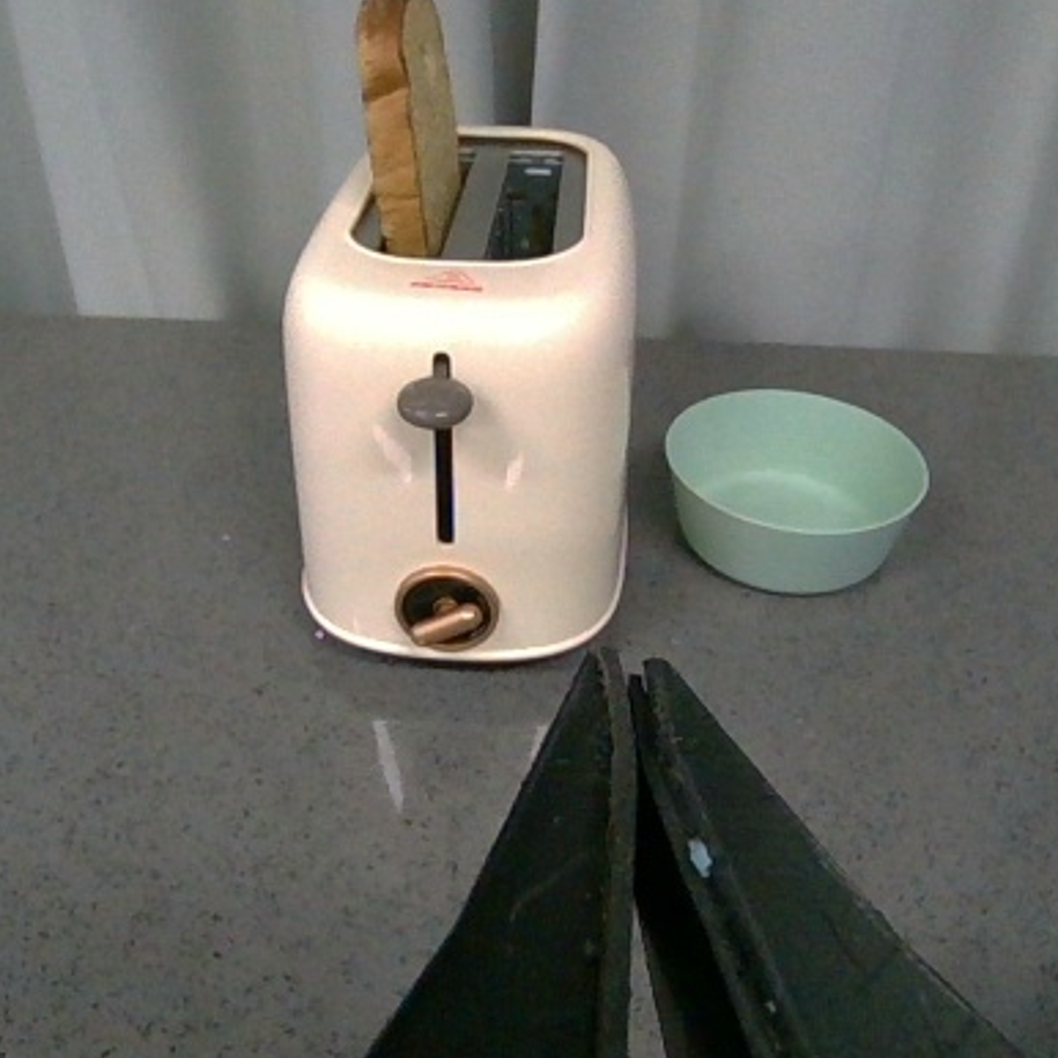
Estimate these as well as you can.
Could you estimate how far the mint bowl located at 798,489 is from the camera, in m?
approximately 0.558 m

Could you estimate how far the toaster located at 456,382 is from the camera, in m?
approximately 0.353 m

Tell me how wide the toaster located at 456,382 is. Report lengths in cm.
approximately 12.0 cm

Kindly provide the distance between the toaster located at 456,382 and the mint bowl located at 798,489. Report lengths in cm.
approximately 26.5 cm

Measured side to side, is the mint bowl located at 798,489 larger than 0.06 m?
yes

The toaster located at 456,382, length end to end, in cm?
approximately 18.4 cm

